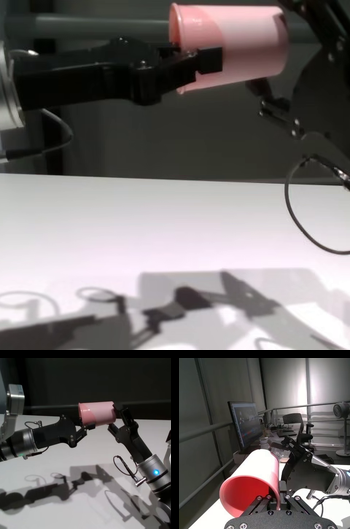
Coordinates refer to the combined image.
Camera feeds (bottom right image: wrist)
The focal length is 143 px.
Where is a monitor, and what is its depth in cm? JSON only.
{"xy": [245, 423], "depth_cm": 122.2}
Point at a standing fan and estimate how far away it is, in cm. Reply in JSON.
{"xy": [341, 410], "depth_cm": 241.3}
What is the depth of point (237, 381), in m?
2.019
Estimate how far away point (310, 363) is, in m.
2.794
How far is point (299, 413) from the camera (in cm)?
317.6
